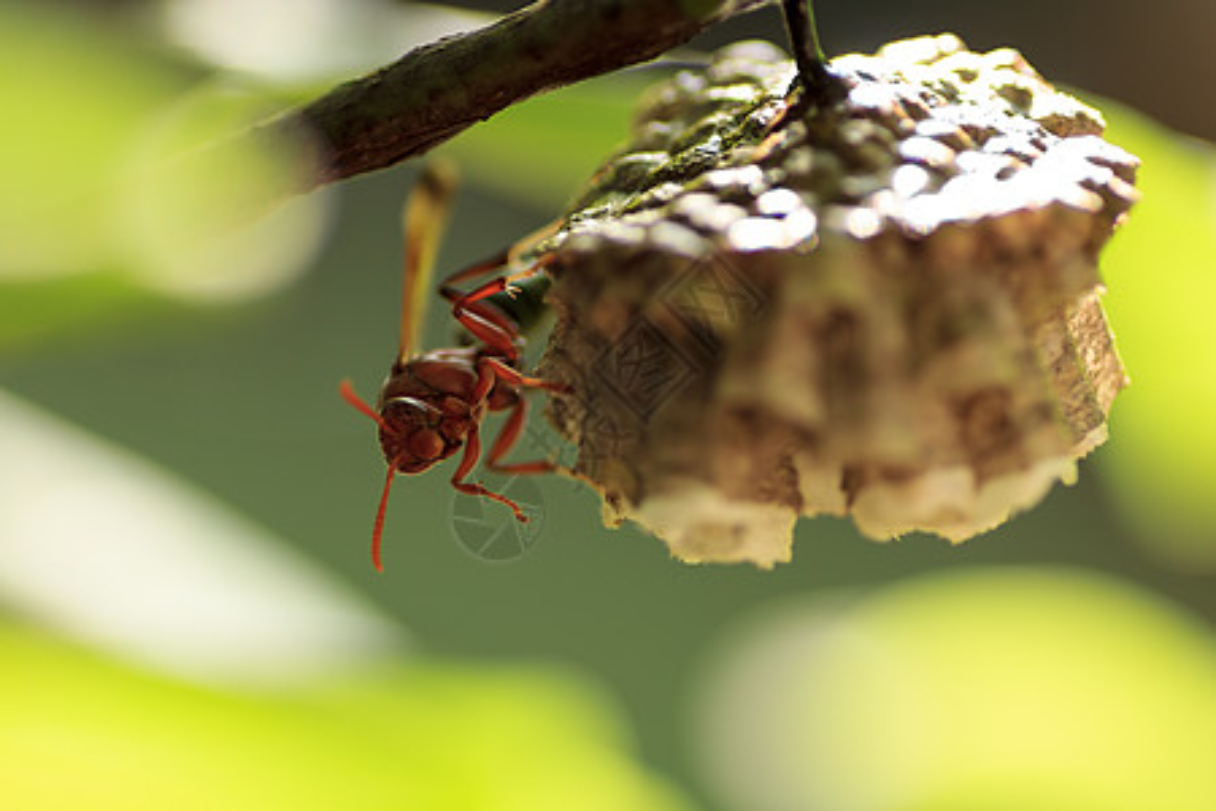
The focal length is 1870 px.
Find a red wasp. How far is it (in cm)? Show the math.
Position in the image: (449, 377)
Edges: (379, 566), (449, 171)
Span in pixels = sqrt((449 - 379)**2 + (566 - 171)**2) = 401 px
True span ~ 2.4 cm
Depth = focal length * true span / span in pixels = 1870 * 2.4 / 401 = 11.2 cm
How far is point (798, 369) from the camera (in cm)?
7.8
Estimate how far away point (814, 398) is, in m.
0.078
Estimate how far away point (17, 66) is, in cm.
14.5
